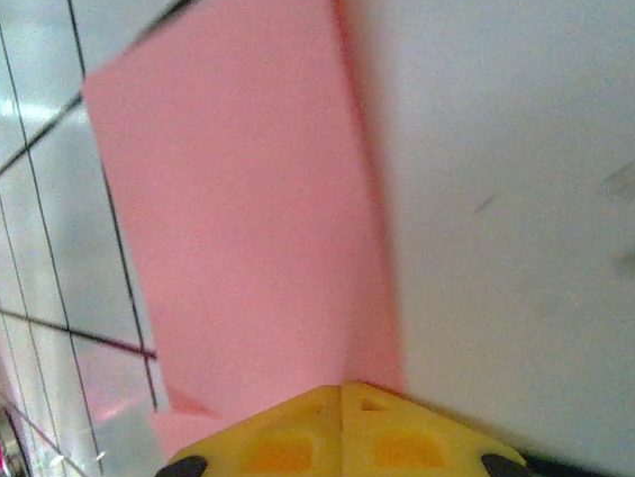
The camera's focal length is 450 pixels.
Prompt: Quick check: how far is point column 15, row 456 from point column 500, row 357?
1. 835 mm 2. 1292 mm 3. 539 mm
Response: 3. 539 mm

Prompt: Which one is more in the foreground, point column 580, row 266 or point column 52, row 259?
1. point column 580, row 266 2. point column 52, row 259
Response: 1. point column 580, row 266

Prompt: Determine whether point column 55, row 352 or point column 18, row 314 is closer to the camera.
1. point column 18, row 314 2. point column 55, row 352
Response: 2. point column 55, row 352

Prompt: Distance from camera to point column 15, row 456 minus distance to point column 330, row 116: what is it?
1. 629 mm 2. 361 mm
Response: 2. 361 mm

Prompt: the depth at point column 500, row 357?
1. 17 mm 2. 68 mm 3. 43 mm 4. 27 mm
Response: 2. 68 mm

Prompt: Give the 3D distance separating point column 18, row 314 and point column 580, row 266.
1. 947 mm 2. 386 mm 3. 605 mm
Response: 2. 386 mm

